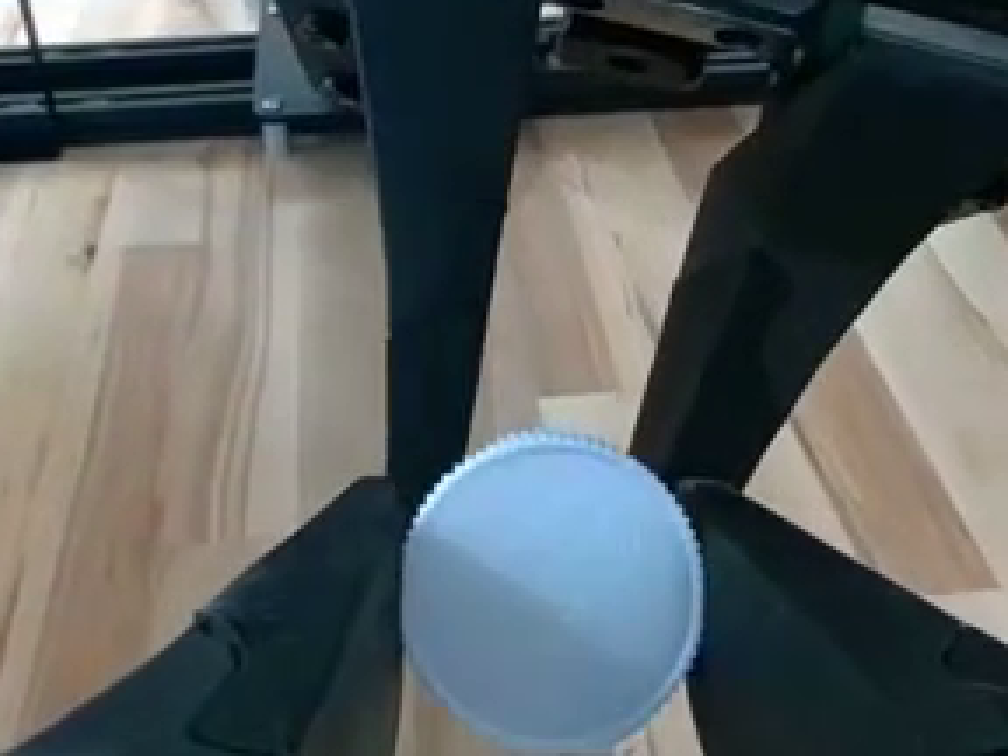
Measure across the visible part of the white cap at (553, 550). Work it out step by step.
True size ~ 2.7 cm
Edges: (553, 432), (553, 754)
Apparent size = 754 - 432 = 322 px
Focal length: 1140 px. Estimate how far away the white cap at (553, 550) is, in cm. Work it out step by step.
Depth = focal length * true size / apparent size = 1140 * 2.7 / 322 = 9.6 cm
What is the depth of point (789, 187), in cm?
13.6
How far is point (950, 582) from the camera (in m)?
0.355
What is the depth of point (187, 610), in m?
0.351
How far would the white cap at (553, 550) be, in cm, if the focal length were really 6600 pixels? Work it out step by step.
Depth = focal length * true size / apparent size = 6600 * 2.7 / 322 = 55.3 cm
